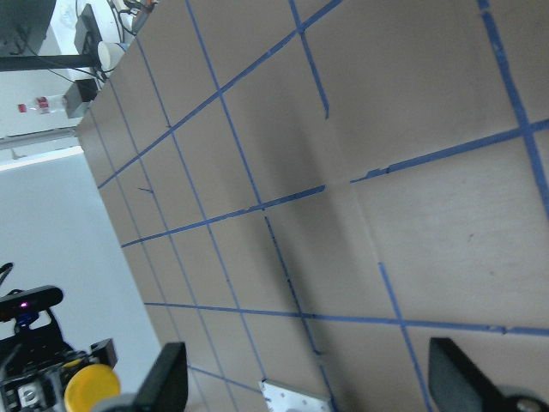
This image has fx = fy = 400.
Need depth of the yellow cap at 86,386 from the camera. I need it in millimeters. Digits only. 317
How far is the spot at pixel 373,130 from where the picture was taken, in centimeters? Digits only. 55.0
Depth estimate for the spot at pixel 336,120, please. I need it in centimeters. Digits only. 59.2
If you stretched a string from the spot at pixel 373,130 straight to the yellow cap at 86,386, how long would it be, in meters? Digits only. 0.446
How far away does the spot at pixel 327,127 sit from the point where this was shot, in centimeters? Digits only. 60.8
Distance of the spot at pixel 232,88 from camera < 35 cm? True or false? false
